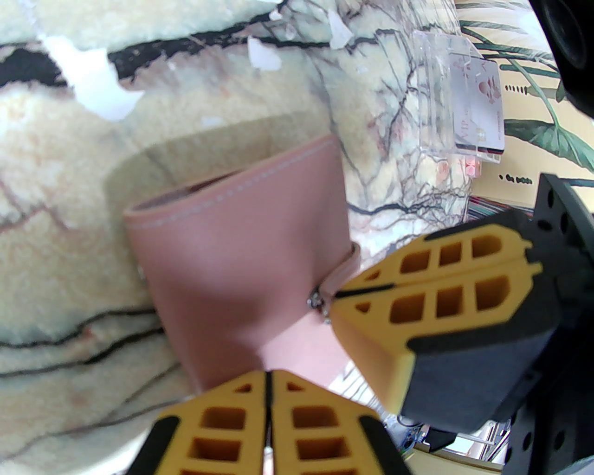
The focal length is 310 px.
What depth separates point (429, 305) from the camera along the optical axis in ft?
0.221

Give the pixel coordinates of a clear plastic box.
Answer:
(434, 79)

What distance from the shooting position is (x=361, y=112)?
14.0cm

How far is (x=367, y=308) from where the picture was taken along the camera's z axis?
8.4 centimetres

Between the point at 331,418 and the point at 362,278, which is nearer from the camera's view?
the point at 331,418

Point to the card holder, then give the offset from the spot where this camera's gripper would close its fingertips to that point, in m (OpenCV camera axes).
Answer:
[241, 259], offset (-0.002, -0.038, -0.015)

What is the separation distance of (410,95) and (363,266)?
12.9 cm

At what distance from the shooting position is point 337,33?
0.118 m

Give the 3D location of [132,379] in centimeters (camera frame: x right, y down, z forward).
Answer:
(-3.9, 4.4, 7.5)

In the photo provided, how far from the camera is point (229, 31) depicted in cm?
8.0

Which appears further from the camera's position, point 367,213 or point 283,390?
point 367,213

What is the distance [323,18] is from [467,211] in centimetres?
47.6

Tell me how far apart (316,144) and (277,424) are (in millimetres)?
77

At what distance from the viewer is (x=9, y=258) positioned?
0.048 m

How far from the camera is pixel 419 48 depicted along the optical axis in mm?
203

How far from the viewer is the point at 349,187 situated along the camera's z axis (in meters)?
0.140

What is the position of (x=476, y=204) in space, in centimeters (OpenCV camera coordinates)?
(37.5, -4.3, 46.2)

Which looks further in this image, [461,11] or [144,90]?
[461,11]

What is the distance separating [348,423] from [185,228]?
0.057 m
